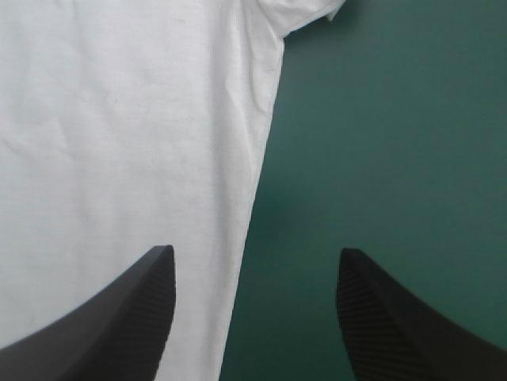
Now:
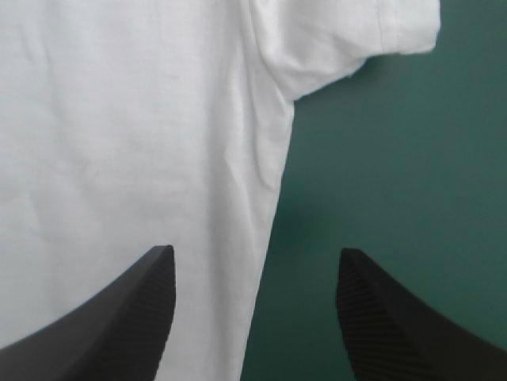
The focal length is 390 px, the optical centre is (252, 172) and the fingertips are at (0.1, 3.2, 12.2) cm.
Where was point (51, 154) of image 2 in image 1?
[77, 84]
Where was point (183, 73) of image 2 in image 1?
[189, 17]
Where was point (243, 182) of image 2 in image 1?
[241, 106]
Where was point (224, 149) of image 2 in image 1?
[225, 79]
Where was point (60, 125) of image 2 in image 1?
[84, 60]
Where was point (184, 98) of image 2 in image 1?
[190, 38]
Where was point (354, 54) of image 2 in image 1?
out of view
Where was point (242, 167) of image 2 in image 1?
[240, 95]
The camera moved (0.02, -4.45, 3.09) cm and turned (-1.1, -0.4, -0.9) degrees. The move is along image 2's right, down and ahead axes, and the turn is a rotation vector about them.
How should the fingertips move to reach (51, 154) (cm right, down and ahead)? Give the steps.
In image 1: (77, 84)
Lens distortion: small
Corrected for the turn = (77, 84) rotated by (1.1, 0.4, 0.9) degrees = (81, 74)
Parallax in y = 74 - 154 = -80 px
Pixels from centre = 74 - 172 = -98 px
Depth = (focal length * move down - pixels from centre * move ahead) / parallax = (390 * (-4.45) - (-98) * 3.09) / (-80) = (-1735.5 - (-302.82)) / (-80) = -1432.68 / (-80) = 17.9 cm
Right of the camera = (x - centre x) * depth / focal length = (51 - 252) * 17.9 / 390 = -9.2 cm
Down from the camera = (y - centre y) * depth / focal length = (154 - 172) * 17.9 / 390 = -0.8 cm
Offset = (right, down, depth) - fingertips = (-9.2, -0.8, 17.9) - (0.1, 3.2, 12.2) = (-9.3, -4.0, 5.7) cm
Would the fingertips close on that exact spot? no
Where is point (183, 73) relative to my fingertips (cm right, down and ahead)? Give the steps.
In image 1: (189, 17)
Lens distortion: small
Corrected for the turn = (189, 17) rotated by (1.1, 0.4, 0.9) degrees = (194, 7)
Parallax in y = 7 - 73 = -66 px
Pixels from centre = 7 - 172 = -165 px
Depth = (focal length * move down - pixels from centre * move ahead) / parallax = (390 * (-4.45) - (-165) * 3.09) / (-66) = (-1735.5 - (-509.85)) / (-66) = -1225.65 / (-66) = 18.6 cm
Right of the camera = (x - centre x) * depth / focal length = (183 - 252) * 18.6 / 390 = -3.3 cm
Down from the camera = (y - centre y) * depth / focal length = (73 - 172) * 18.6 / 390 = -4.7 cm
Offset = (right, down, depth) - fingertips = (-3.3, -4.7, 18.6) - (0.1, 3.2, 12.2) = (-3.4, -7.9, 6.4) cm
Would the fingertips close on that exact spot? no
